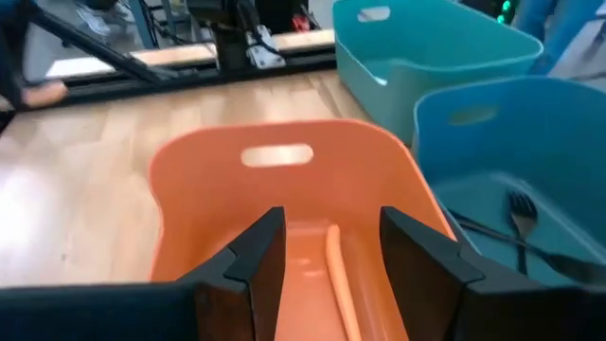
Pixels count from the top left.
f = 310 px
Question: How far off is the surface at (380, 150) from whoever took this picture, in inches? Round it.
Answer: 9in

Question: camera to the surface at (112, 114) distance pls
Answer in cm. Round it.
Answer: 46cm

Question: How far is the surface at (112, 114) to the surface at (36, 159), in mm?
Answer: 114mm

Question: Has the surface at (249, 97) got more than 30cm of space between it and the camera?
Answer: Yes

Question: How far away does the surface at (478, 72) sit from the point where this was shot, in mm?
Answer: 310mm

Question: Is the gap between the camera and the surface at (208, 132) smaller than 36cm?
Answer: Yes

